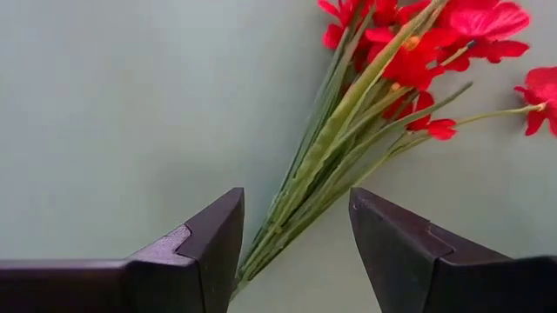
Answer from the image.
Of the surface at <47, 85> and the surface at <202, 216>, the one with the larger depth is the surface at <47, 85>.
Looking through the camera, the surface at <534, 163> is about 15.2 cm away.
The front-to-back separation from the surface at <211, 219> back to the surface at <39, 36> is 8.1 cm.
